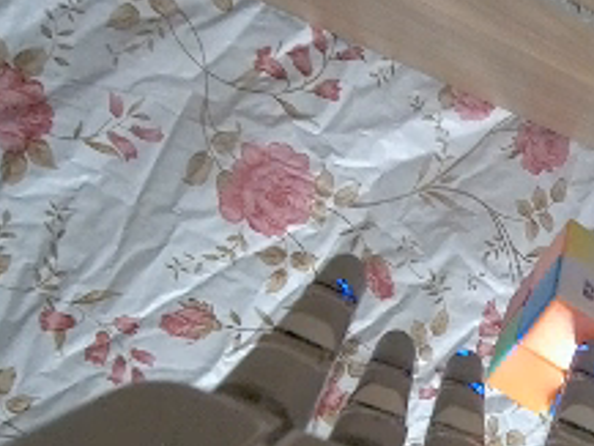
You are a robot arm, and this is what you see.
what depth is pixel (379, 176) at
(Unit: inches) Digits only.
24
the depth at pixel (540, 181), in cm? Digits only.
60
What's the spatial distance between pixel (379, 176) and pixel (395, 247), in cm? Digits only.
6
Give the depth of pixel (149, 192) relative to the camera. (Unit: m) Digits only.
0.60
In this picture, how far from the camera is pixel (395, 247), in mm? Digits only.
601
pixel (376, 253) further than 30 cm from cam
yes
